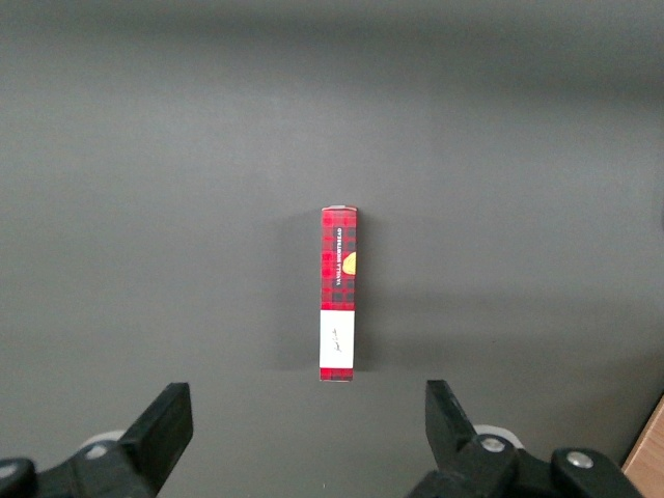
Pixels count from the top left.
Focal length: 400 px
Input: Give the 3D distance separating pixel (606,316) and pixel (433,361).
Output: around 25.4 centimetres
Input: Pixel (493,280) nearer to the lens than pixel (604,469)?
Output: no
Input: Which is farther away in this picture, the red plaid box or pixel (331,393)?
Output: pixel (331,393)
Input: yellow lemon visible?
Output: no
